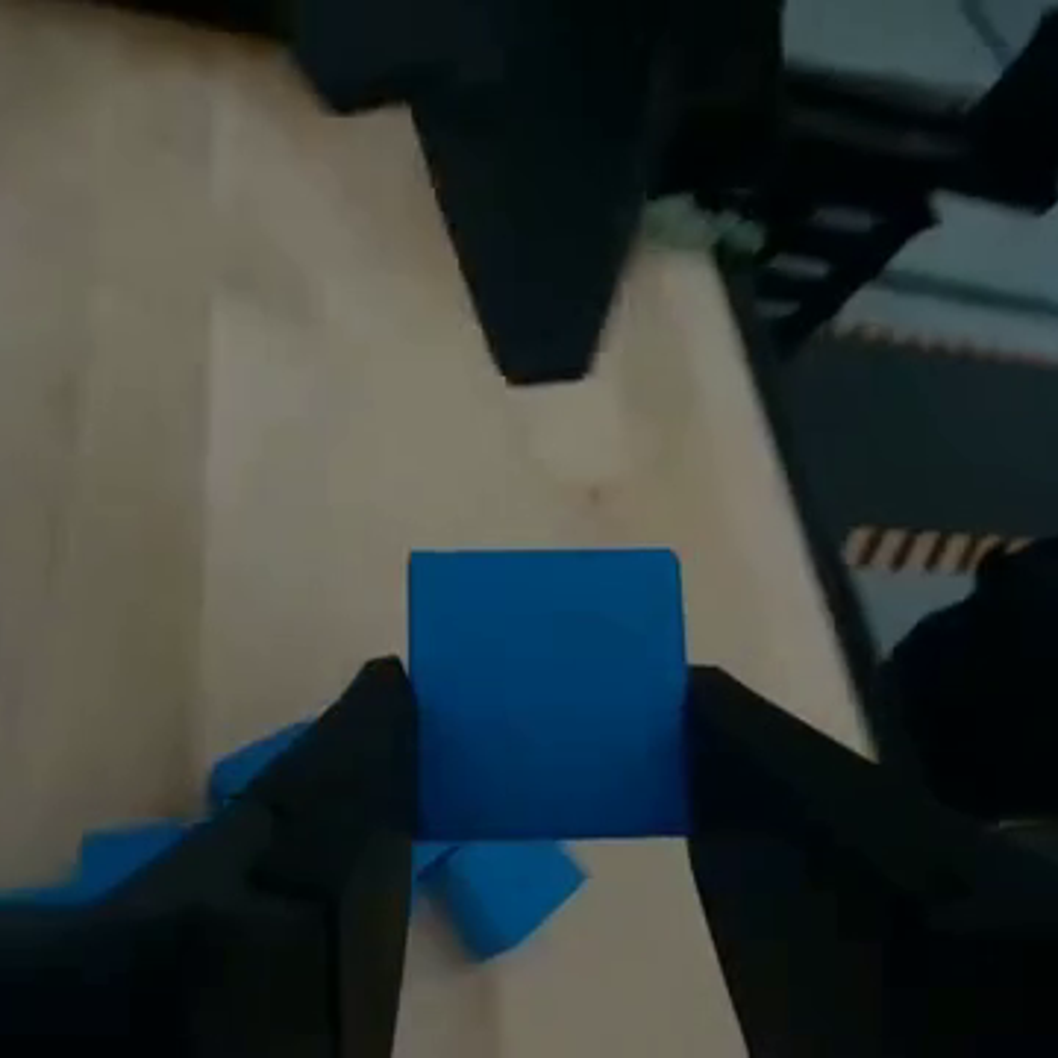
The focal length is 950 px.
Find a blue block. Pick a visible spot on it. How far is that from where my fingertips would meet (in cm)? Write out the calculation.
Where the fingertips would meet: at (553, 703), depth: about 11.0 cm
Blue block: at (545, 692), depth: about 9.8 cm
Ahead = object depth - fingertip depth = 9.8 - 11.0 = -1.2 cm
Right of the fingertips: about -0.2 cm
Down from the fingertips: about -0.3 cm
Distance = sqrt(ahead^2 + right^2 + down^2) = sqrt((-1.2)^2 + (-0.2)^2 + (-0.3)^2) = 1.3 cm
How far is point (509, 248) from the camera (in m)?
0.13
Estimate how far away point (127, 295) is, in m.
0.36
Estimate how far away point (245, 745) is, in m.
0.29
